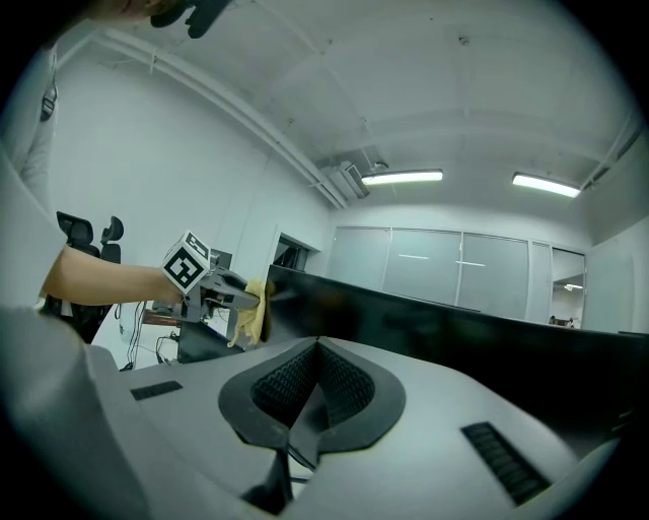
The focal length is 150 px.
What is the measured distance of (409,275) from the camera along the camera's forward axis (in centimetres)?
226.2

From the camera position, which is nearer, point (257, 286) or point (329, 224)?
point (257, 286)

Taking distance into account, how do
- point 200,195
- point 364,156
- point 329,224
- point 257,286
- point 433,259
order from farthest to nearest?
1. point 329,224
2. point 364,156
3. point 433,259
4. point 200,195
5. point 257,286

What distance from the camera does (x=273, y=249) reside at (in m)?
2.360

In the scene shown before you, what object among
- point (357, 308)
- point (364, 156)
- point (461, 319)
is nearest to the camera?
point (461, 319)

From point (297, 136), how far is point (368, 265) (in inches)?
103.40

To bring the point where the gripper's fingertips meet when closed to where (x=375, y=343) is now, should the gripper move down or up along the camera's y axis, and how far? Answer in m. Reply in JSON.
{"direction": "down", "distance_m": 0.037}

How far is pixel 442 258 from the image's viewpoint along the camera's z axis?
2.014 meters

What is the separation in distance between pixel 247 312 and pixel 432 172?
2361 mm

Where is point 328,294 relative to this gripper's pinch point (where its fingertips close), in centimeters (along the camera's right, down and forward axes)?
(1.3, -0.9, 9.6)

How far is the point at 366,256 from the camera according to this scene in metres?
2.755

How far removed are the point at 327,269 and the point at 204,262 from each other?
295.8 cm

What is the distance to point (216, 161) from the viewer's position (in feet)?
4.797

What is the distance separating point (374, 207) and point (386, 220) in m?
0.394

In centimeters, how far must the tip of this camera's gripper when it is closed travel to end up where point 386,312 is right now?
8.6

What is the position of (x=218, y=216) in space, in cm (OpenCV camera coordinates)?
(-128.3, -54.3, 163.2)

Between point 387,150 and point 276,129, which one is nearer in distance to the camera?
point 276,129

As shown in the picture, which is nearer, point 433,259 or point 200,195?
point 200,195

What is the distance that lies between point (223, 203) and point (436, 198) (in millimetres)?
3253

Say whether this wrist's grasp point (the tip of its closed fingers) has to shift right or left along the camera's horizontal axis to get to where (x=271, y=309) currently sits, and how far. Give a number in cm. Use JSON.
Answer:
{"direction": "left", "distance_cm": 9.2}

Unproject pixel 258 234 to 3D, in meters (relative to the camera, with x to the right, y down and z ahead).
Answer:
(-0.944, -0.391, 2.108)

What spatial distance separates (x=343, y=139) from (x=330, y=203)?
140.5 centimetres

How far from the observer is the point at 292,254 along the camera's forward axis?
3.160 m

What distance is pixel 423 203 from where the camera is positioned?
2.310 meters

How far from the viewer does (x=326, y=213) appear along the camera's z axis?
3297 millimetres

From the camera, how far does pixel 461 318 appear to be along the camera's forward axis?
0.344 feet

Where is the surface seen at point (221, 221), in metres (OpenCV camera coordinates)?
(-1.259, -0.485, 1.671)
